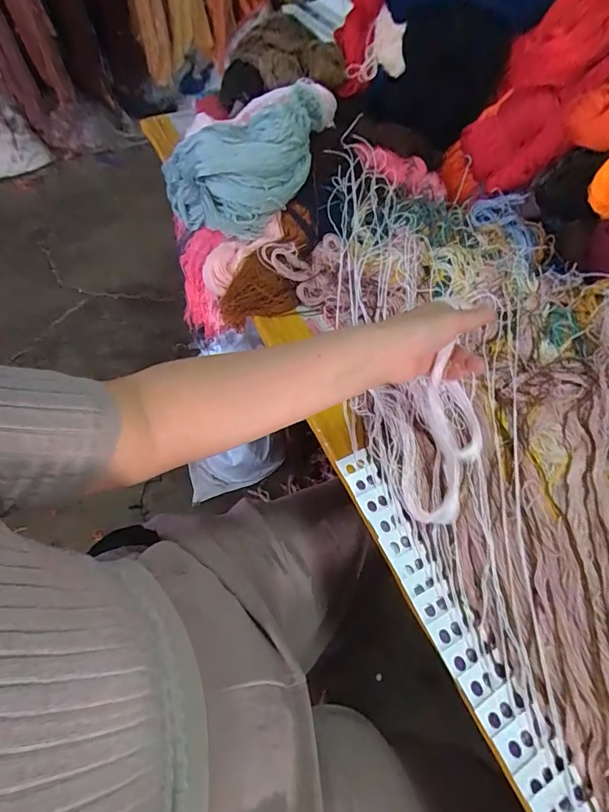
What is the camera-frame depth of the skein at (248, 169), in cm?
65.1
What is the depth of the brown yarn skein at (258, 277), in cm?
65.0
